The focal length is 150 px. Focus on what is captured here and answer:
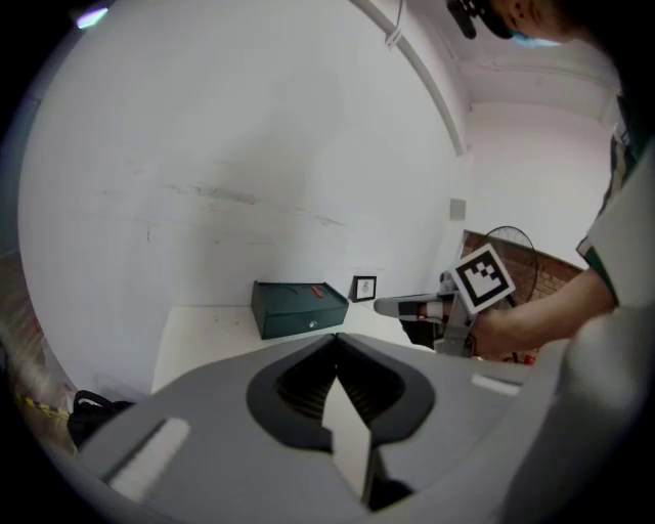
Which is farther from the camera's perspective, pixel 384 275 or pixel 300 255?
pixel 384 275

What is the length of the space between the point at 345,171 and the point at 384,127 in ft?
0.975

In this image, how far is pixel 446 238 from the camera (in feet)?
4.228

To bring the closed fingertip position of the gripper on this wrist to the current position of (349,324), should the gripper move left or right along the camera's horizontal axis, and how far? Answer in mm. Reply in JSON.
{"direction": "right", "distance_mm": 57}

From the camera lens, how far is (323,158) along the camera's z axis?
396mm

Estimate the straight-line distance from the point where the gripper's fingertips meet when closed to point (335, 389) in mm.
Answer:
217

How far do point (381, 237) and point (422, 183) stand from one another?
1.547ft

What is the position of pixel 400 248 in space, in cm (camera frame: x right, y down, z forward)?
(39.3, -7.5, 80.0)

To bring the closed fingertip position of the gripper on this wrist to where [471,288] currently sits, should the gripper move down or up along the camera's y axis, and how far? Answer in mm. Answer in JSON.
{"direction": "up", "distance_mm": 23}

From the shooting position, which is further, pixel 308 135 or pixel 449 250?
pixel 449 250

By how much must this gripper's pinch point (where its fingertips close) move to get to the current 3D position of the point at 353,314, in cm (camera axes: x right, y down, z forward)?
(8.1, 13.8, 42.7)

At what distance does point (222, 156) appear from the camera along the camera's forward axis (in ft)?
0.845

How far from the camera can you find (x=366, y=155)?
0.477 m

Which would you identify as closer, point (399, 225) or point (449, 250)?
point (399, 225)

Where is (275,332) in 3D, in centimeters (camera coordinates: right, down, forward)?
(-11.8, 15.6, 31.6)

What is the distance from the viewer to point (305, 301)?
0.400 meters

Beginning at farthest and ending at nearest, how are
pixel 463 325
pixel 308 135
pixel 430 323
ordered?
1. pixel 308 135
2. pixel 430 323
3. pixel 463 325

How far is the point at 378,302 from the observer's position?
23.4cm

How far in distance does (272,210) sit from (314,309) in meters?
0.271

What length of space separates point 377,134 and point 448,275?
1.911 feet

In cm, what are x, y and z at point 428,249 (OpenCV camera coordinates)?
(78.0, -10.0, 109.1)

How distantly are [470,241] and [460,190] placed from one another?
530mm

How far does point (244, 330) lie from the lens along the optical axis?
31.5 centimetres

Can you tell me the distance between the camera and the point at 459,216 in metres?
1.175

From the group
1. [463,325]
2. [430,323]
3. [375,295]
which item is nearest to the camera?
[463,325]

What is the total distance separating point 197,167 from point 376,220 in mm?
601

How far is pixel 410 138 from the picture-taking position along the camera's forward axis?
23.30 inches
